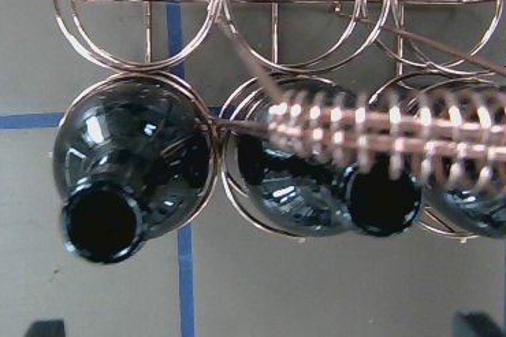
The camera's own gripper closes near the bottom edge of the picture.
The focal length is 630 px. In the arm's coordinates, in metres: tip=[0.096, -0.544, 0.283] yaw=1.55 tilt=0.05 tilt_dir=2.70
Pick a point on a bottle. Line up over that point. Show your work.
Bottle: pixel (133, 150)
Going straight down, the gripper lands at: (219, 157)
Error right in the image ≈ -0.039 m
Error up in the image ≈ 0.035 m
Image right, in the arm's axes = (cos(yaw), sin(yaw)) = (cos(1.55), sin(1.55)) = (0.021, 1.000)
Image up, in the arm's axes = (-sin(yaw), cos(yaw)) = (-1.000, 0.021)
Move = error right * image right + error up * image up = -0.039 * (0.021, 1.000) + 0.035 * (-1.000, 0.021) = (-0.036, -0.038) m
Goal = tip + move = (0.096, -0.544) + (-0.036, -0.038) = (0.060, -0.582) m
Distance to move = sqrt((-0.036)^2 + (-0.038)^2) = 0.052 m
Lined up already (within 0.02 m)? 0.052 >= 0.02, so no
